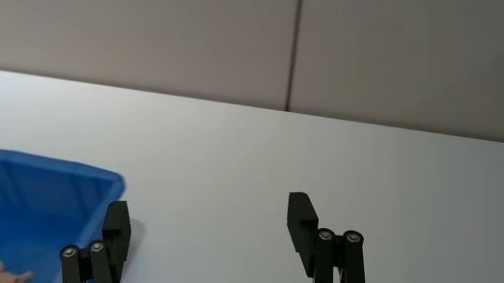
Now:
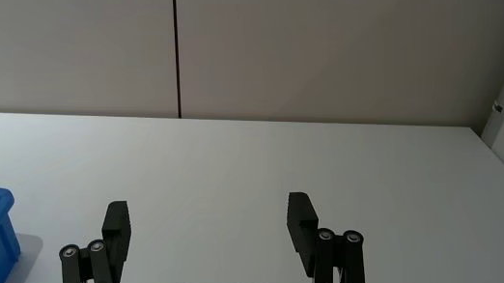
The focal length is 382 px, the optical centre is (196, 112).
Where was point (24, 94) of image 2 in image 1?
[130, 70]
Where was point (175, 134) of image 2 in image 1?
[281, 129]
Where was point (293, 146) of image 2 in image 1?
[417, 159]
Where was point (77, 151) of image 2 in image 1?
[180, 135]
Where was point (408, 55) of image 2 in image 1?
out of view
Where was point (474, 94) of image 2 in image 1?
out of view
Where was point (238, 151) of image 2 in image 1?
[352, 156]
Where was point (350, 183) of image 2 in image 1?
[492, 214]
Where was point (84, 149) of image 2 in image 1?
[186, 134]
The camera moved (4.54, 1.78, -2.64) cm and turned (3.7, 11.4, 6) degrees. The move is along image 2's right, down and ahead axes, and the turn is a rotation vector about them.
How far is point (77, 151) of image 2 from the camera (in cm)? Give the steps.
Same point in image 1: (180, 135)
Lens distortion: small
Corrected for the turn = (180, 135) rotated by (-3.7, -11.4, -6) degrees = (106, 167)
Shift in x = 106 - 77 = 29 px
Pixels from centre = 106 - 196 = -90 px
Depth = (focal length * move right - pixels from centre * move ahead) / shift = (382 * 4.54 - (-90) * (-2.64)) / 29 = (1734.28 - 237.6) / 29 = 1496.68 / 29 = 51.6 cm
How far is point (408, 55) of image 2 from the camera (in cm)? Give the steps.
Same point in image 1: out of view, so can't triangulate
Estimated depth: about 50.3 cm
